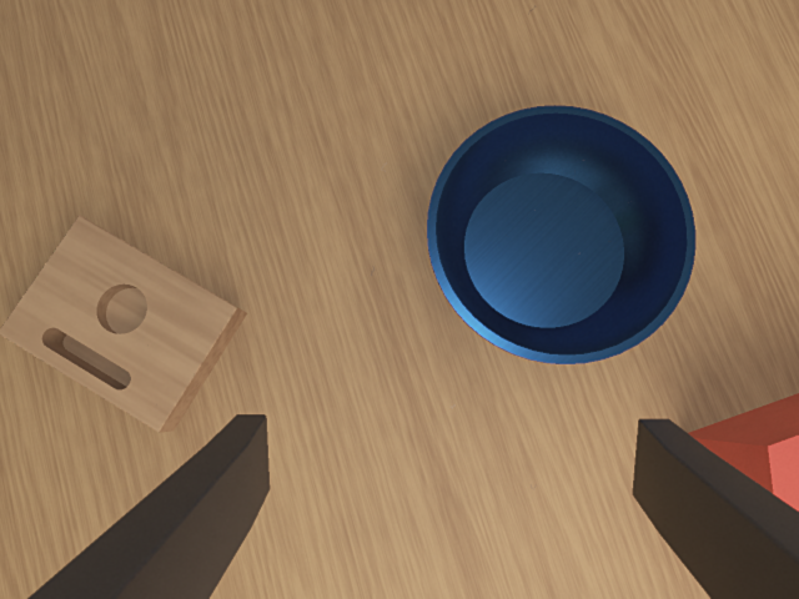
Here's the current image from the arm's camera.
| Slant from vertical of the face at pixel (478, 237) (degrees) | 90° |
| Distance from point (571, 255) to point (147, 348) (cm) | 18 cm |
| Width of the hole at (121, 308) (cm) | 2 cm |
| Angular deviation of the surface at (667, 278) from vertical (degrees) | 16° |
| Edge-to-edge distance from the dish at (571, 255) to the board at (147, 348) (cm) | 8 cm |
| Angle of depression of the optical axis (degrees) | 80° |
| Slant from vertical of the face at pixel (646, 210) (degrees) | 32° |
